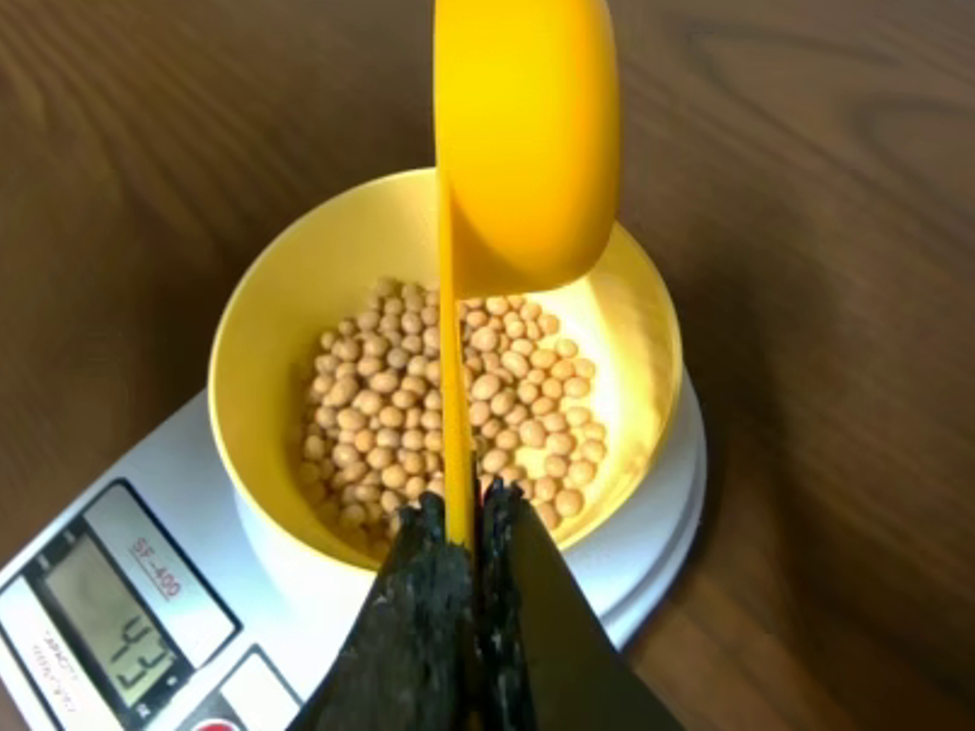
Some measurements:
Does dragging the display leftward take it away from the middle of the image?
(A) yes
(B) no
(A) yes
If each half of the frame held a separate inventory, which half's inventory, left or right, would be missing the display?
(A) right
(B) left
(A) right
